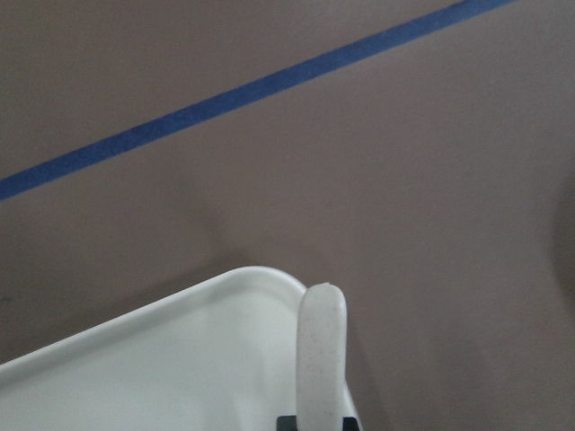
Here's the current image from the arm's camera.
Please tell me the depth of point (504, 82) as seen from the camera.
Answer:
0.219 meters
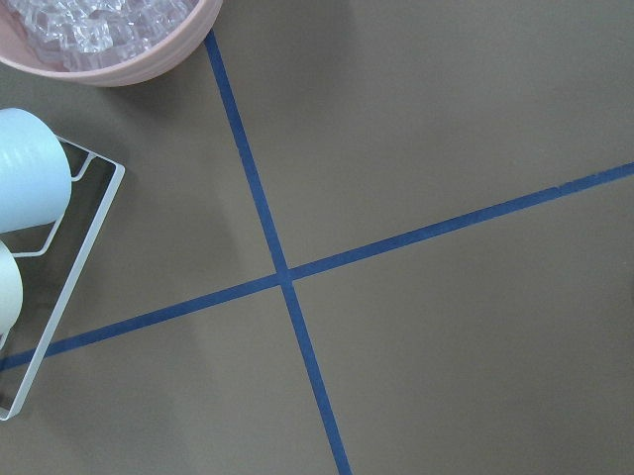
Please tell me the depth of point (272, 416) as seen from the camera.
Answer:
0.376 meters
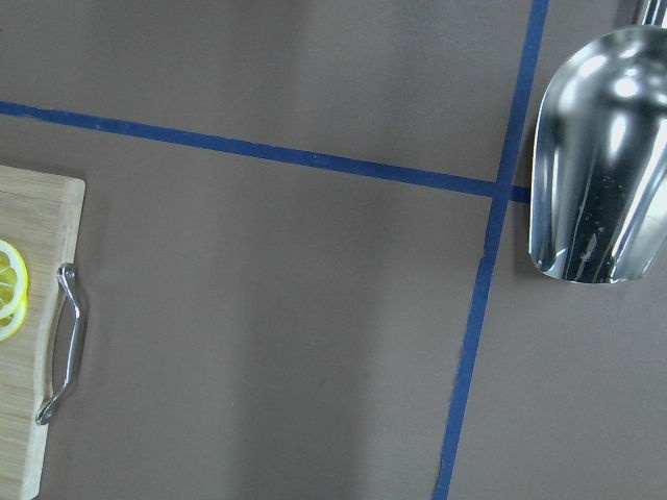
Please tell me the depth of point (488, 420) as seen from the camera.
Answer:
0.319 meters
